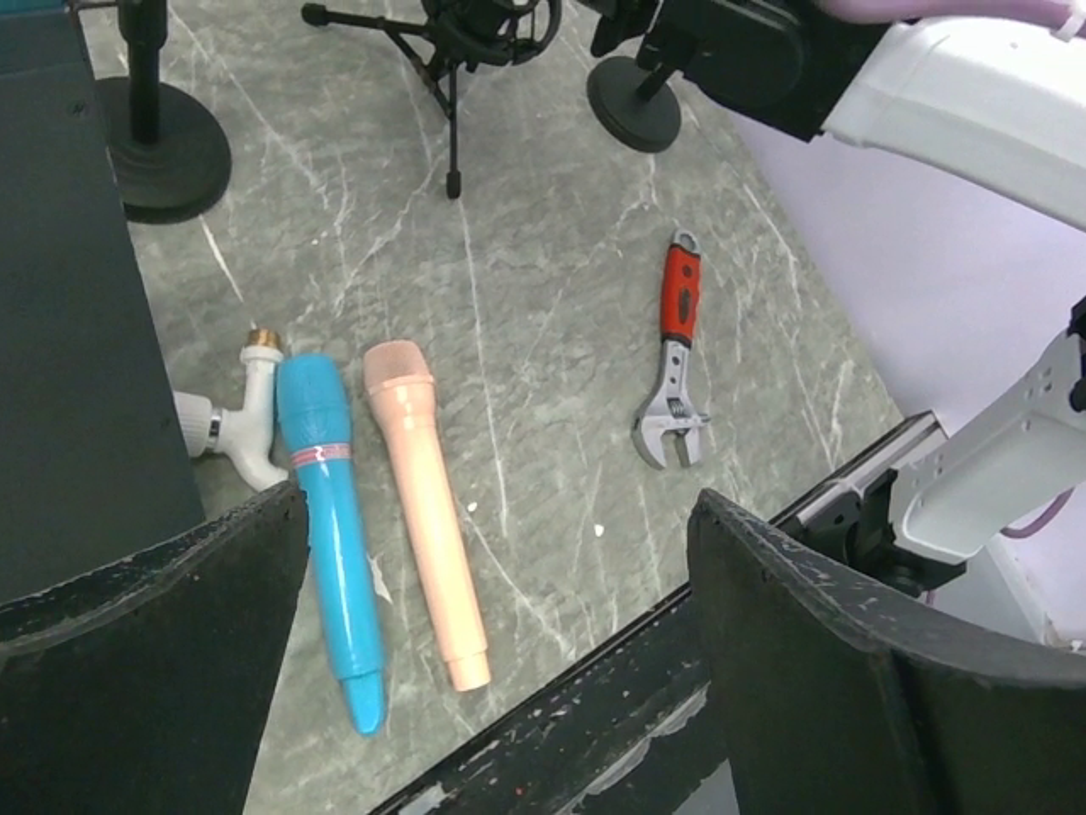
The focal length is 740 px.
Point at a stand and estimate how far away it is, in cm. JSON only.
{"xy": [167, 140], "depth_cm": 49.6}
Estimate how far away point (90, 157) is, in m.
0.23
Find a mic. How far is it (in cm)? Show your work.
Location: (311, 406)
Opposite edges: (300, 355), (380, 725)
Span in pixels = sqrt((380 - 300)^2 + (725 - 355)^2) = 379 px
Real span: about 23.2 cm
Depth = focal length * real span / span in pixels = 740 * 23.2 / 379 = 45.3 cm
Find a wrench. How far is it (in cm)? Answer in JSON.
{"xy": [666, 415], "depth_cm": 62.2}
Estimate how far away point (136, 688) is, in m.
0.08
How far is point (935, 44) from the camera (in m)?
0.25
